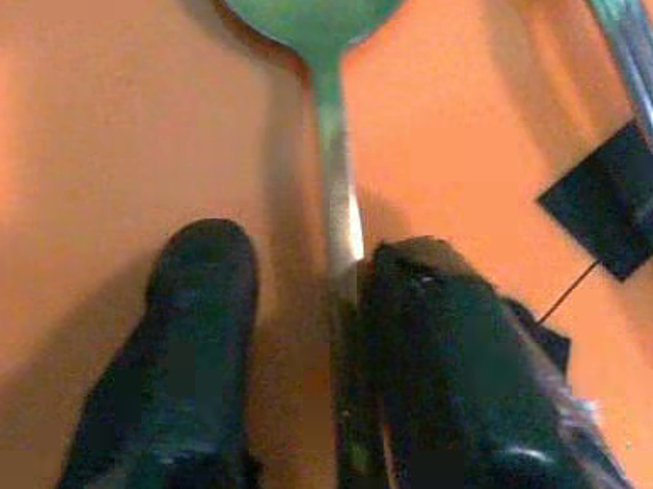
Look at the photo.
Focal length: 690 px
[request] What is the distance between the camera and the surface at (648, 375)? Tell me briefly.
[reply] 111 mm or so.
[request] is the spoon handle seen at (339, 185) closer than 200 mm to the camera
Reply YES or NO.
[reply] YES
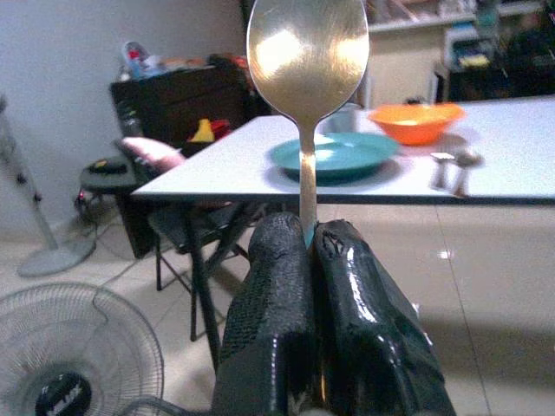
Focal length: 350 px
[request] What is the distance between the camera and the spoon seen at (307, 52)? Tell me briefly.
[reply] 119 mm or so.
[request] is the surface at (123, 311) closer than 300 mm to the camera
Reply YES or NO.
[reply] NO
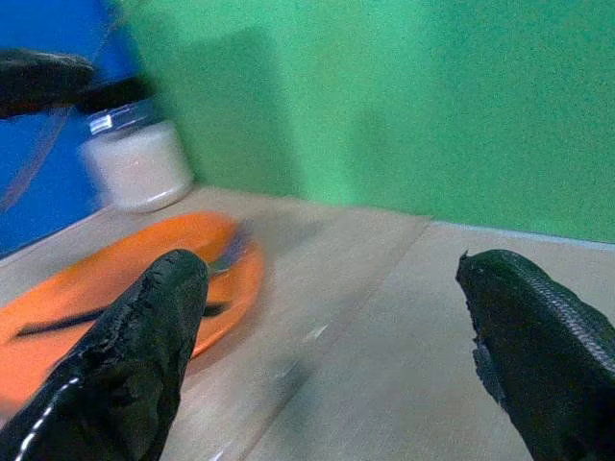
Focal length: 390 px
[request] What is the distance between the camera and the surface at (448, 84)? Tell me briefly.
[reply] 285 mm or so.
[request] is the surface at (514, 352) closer than 40 mm to the camera
Reply YES or NO.
[reply] NO
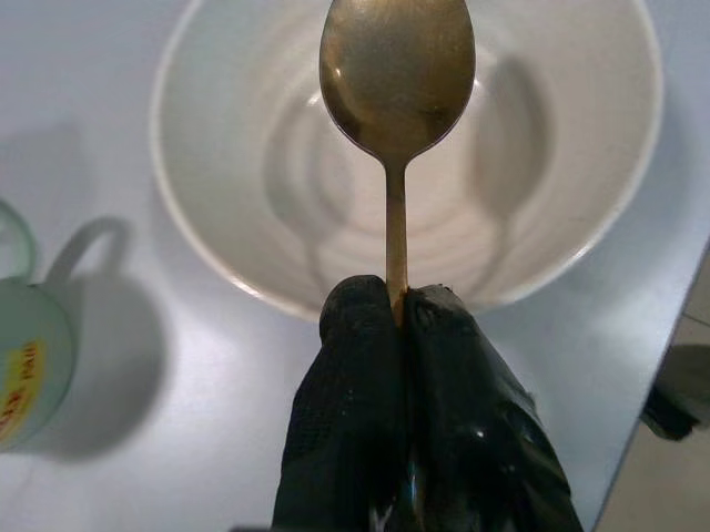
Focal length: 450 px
[request] What is the distance between the camera and the pale green mug seen at (29, 359)? Tell me briefly.
[reply] 183 mm or so.
[request] is the surface at (543, 397) closer than 400 mm to the camera
Reply YES or NO.
[reply] YES
